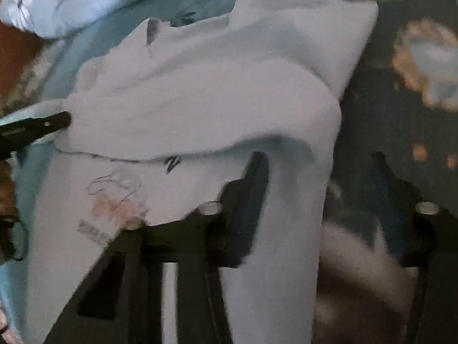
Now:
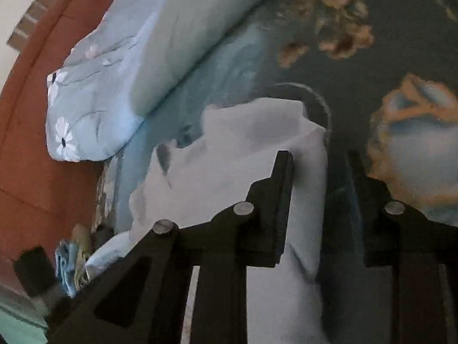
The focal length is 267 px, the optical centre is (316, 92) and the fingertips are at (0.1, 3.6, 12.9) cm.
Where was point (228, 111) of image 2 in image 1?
out of view
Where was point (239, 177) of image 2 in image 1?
[259, 53]
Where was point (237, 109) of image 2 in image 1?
out of view
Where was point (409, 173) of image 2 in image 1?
[422, 63]
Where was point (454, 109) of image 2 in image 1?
[453, 41]
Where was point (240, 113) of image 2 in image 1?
[290, 0]
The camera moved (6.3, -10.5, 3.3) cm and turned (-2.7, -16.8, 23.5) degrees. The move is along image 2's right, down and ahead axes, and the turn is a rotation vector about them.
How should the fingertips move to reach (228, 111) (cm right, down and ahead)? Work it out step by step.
Match in image 1: out of view, so can't triangulate
Estimated depth ≈ 20.0 cm
Right of the camera ≈ -6.9 cm
Down from the camera ≈ 1.5 cm
Offset = (right, down, depth) - fingertips = (-6.9, 1.5, 20.0) - (0.1, 3.6, 12.9) = (-7.0, -2.1, 7.1) cm
Between the fingers? no
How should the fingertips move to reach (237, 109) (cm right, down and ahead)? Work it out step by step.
Match in image 1: out of view, so can't triangulate
Estimated depth ≈ 19.3 cm
Right of the camera ≈ -5.9 cm
Down from the camera ≈ 1.3 cm
Offset = (right, down, depth) - fingertips = (-5.9, 1.3, 19.3) - (0.1, 3.6, 12.9) = (-6.0, -2.3, 6.4) cm
Between the fingers? no
